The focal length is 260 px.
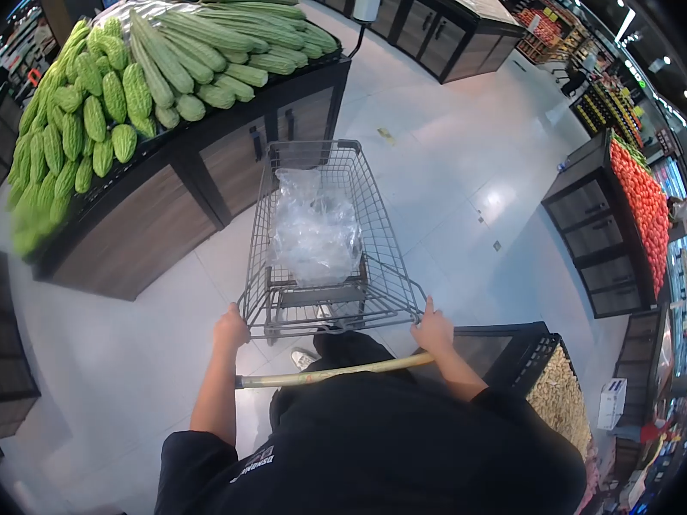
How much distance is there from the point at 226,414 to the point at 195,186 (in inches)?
34.26

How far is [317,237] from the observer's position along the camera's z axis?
0.952 meters

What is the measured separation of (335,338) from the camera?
81.4cm

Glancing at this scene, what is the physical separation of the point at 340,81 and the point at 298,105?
0.217 metres

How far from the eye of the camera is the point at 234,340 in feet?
1.641

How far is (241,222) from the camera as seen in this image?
1.391 metres

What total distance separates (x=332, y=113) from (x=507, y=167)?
65.16 inches

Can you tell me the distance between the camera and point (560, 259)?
1.708 meters

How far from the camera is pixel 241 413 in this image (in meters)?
1.200

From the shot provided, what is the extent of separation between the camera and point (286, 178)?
3.313 ft

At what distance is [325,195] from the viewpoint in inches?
41.66

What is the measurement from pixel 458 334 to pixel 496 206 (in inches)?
44.22

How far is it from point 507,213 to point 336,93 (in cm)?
152.1

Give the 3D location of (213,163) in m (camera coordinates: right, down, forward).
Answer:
(-0.507, -0.368, 0.891)

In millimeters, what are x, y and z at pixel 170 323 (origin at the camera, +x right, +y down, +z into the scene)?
(-1045, 405, 1308)

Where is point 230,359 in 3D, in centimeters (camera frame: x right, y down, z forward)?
(-22.9, 21.0, 47.5)

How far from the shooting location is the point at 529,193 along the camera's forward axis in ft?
5.955

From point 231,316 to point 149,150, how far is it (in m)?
0.600
